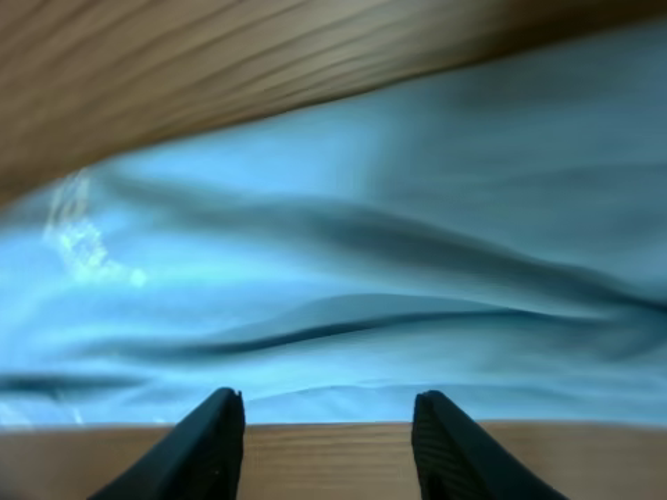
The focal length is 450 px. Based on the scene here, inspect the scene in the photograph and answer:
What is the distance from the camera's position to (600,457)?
214 mm

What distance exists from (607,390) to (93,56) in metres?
0.24

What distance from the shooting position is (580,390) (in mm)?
193

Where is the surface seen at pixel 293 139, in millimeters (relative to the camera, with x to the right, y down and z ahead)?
(-14, -39, 160)

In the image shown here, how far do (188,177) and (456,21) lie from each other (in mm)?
113

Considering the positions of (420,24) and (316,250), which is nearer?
(420,24)

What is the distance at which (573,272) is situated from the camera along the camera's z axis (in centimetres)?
16.2

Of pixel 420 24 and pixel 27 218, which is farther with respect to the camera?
pixel 27 218

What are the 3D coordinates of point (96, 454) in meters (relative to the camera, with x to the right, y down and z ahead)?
(-0.191, 0.166, 0.359)

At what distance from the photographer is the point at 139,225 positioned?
0.20m

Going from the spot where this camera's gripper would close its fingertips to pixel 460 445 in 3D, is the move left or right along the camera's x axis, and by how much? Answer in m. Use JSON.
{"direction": "right", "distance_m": 0.021}

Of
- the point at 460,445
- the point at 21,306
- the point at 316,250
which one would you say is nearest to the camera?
the point at 460,445

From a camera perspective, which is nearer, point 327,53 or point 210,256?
point 327,53

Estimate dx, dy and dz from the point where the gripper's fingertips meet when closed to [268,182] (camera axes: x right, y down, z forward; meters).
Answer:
(-0.023, -0.060, 0.078)

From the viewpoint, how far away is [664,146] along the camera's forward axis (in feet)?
0.43

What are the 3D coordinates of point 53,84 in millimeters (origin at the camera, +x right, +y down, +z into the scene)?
(-109, -64, 171)

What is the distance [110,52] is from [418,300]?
0.15 meters

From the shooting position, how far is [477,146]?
145mm

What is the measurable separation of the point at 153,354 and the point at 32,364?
105 millimetres

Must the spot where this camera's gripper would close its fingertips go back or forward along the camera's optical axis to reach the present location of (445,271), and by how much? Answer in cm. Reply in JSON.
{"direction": "forward", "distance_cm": 8.1}

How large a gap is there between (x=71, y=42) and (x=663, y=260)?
220 mm

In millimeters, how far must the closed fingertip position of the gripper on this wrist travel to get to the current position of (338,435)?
177

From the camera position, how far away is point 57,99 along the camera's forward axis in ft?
0.57

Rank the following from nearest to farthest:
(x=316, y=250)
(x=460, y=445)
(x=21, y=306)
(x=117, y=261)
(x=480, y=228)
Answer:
(x=460, y=445) < (x=480, y=228) < (x=316, y=250) < (x=117, y=261) < (x=21, y=306)

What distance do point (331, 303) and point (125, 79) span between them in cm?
12.0

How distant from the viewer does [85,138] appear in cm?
18.2

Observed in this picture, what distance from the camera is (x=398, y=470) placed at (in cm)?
26.1
